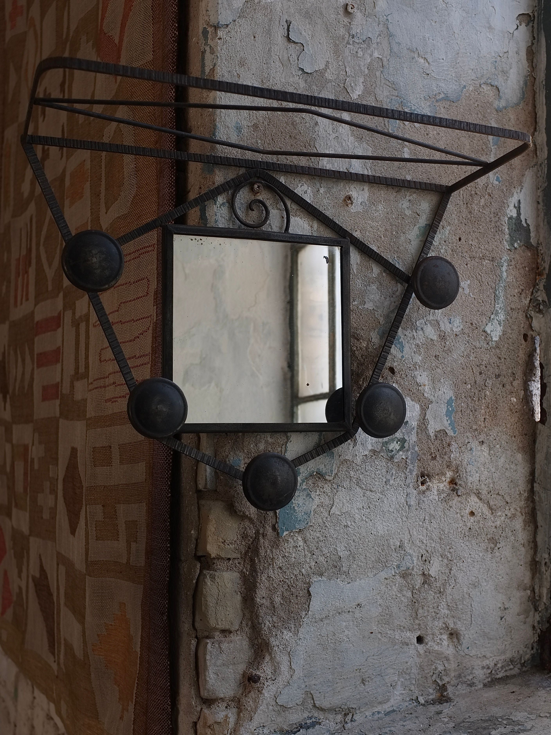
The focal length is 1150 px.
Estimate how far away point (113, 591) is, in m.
1.410
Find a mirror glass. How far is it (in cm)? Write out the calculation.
Position in the image: (255, 328)
Opposite edges: (234, 237), (280, 422)
Size in the image = √((280 − 234)² + (422 − 237)²) = 191 px
Real size ≈ 20.9 cm
Depth = focal length × real size / size in the image = 1150 × 20.9 / 191 = 125.8 cm
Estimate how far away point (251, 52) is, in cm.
129.4
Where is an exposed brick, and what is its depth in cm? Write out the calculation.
Position in the image: (218, 601)
Opposite edges: (217, 630), (219, 572)
Size in the image = √((219 − 217)² + (630 − 572)²) = 58 px
Real size ≈ 6.4 cm
Depth = focal length × real size / size in the image = 1150 × 6.4 / 58 = 126.9 cm
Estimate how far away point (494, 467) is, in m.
1.431
